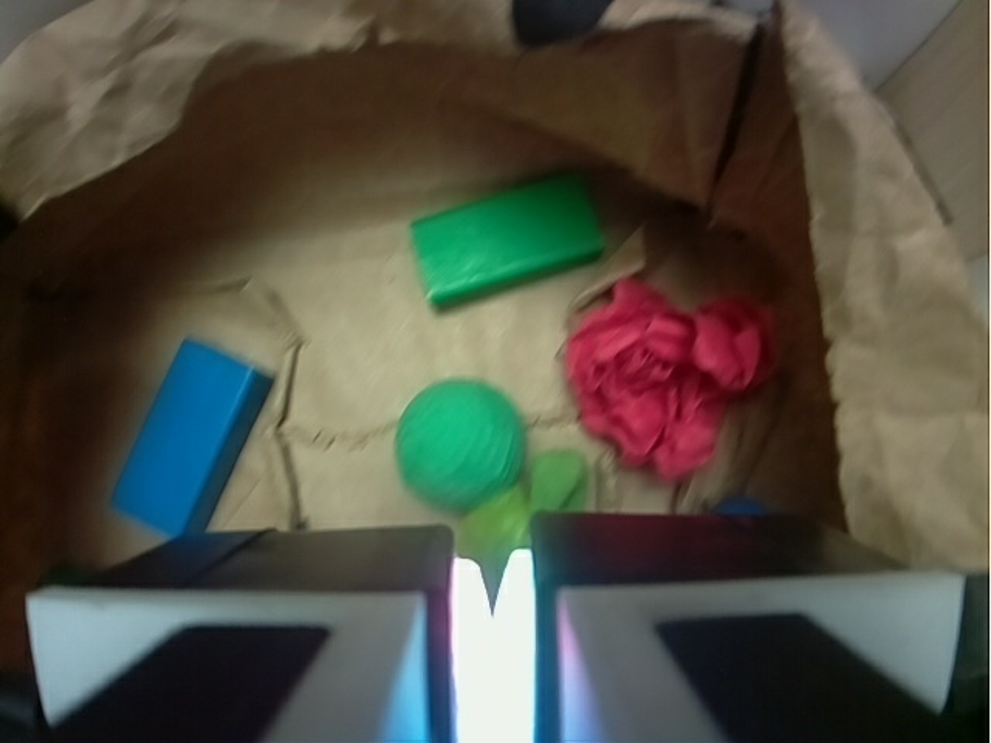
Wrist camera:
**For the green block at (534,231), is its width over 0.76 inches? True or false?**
True

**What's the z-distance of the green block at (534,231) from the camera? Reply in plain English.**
The green block at (534,231) has a depth from the camera of 7 inches.

